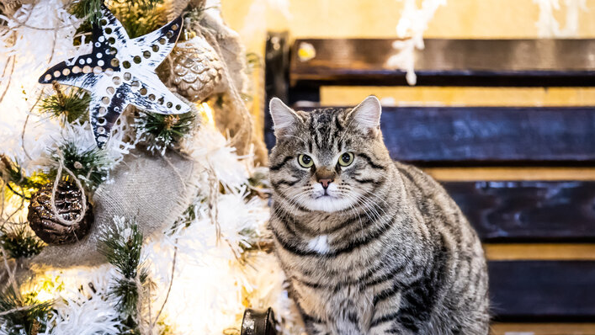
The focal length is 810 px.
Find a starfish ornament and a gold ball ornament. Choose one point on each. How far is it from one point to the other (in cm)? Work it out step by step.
Starfish ornament: pixel (121, 72), depth ≈ 78.6 cm
Gold ball ornament: pixel (195, 69), depth ≈ 82.1 cm
Difference across the image ≈ 6.9 cm
Depth difference = 82.1 - 78.6 = 3.5 cm
Distance = √(difference across the image² + depth difference²) = √(6.9² + 3.5²) = 7.7 cm
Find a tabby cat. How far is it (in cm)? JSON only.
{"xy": [374, 255], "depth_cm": 81.5}
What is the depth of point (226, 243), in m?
0.879
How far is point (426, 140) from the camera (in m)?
1.094
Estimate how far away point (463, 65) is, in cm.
108.8
